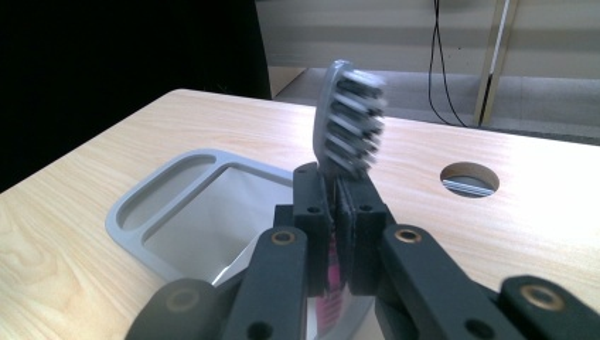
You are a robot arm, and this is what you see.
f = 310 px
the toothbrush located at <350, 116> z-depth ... 0.09 m
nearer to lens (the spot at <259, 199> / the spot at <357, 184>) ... the spot at <357, 184>
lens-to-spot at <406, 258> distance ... 0.06 m
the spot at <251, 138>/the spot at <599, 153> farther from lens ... the spot at <251, 138>
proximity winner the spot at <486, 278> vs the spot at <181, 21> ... the spot at <486, 278>
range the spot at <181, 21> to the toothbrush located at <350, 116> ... 1.35 m
